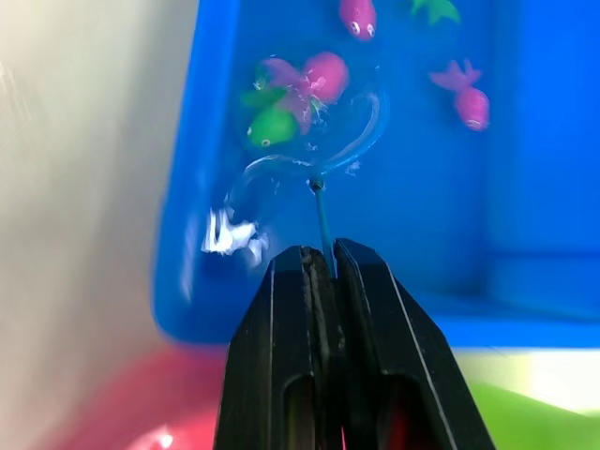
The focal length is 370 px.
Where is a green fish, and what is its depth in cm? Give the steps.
Pixel: (275, 125)
Endpoints: (250, 138), (292, 117)
Size in pixels = sqrt((292 - 250)^2 + (138 - 117)^2) = 47 px
Real size: about 2.0 cm
Depth = focal length * real size / size in pixels = 370 * 2.0 / 47 = 15.7 cm
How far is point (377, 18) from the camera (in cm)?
17.6
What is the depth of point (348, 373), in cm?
6.1
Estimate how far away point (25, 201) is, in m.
0.147
